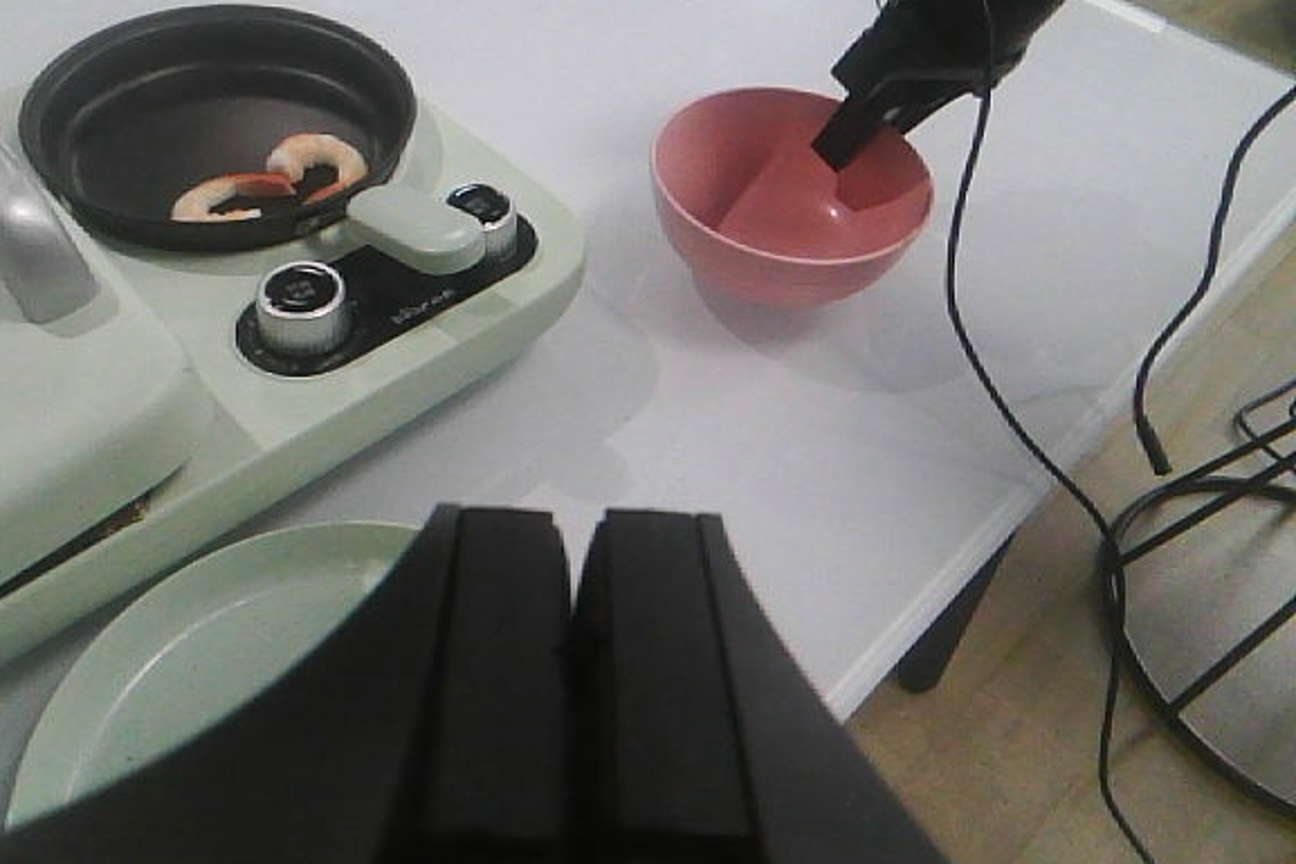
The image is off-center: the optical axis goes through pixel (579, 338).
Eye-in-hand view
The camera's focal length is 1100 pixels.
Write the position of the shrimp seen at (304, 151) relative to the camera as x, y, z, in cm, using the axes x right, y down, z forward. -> [-12.3, -8.4, 49.3]
